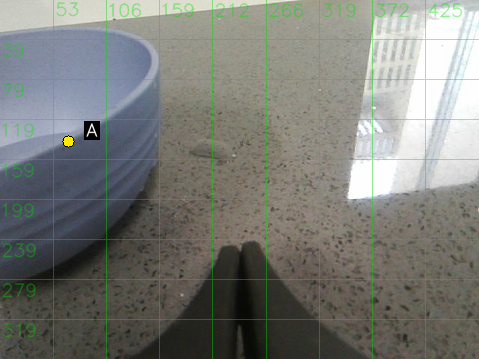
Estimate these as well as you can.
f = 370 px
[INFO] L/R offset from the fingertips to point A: 5.0 cm to the left
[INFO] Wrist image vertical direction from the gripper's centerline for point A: Up
